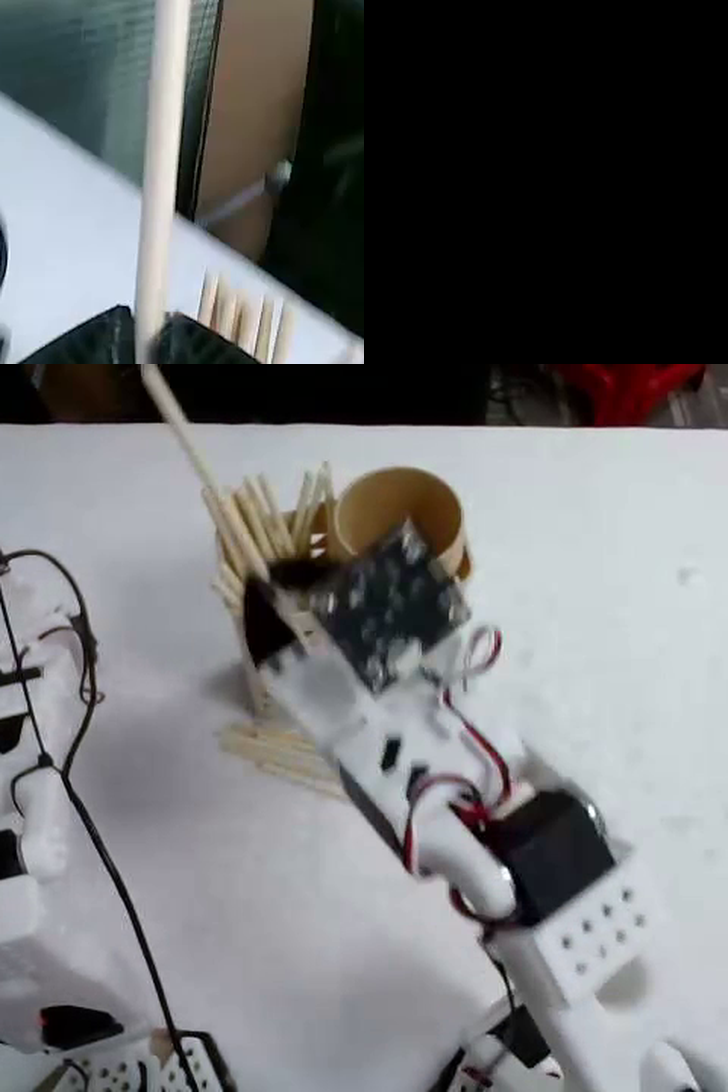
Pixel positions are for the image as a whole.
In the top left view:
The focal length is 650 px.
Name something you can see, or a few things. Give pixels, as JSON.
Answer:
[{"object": "single pale wooden chopstick", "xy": [164, 89]}]

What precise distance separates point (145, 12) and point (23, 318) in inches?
28.35

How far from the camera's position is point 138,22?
106.9 centimetres

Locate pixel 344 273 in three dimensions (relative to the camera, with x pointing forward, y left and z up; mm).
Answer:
(768, -191, -108)

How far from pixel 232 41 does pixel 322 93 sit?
39.9 centimetres

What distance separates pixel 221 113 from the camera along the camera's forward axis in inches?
44.59

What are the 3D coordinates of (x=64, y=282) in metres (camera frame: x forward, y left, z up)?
(0.491, 0.089, -0.076)

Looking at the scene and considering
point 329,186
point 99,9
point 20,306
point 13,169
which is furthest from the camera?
point 99,9

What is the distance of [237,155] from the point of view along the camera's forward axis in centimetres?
121.3

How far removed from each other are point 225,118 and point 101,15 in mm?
282

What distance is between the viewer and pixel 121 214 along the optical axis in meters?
0.573

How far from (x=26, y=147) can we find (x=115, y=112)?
504 mm

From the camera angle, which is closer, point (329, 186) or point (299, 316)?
point (299, 316)

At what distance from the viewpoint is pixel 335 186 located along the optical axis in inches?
29.74

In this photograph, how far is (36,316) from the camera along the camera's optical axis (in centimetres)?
45.7

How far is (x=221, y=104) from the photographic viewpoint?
3.688 feet

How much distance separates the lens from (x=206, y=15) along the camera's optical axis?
1.138 metres

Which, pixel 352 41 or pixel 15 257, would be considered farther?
pixel 352 41
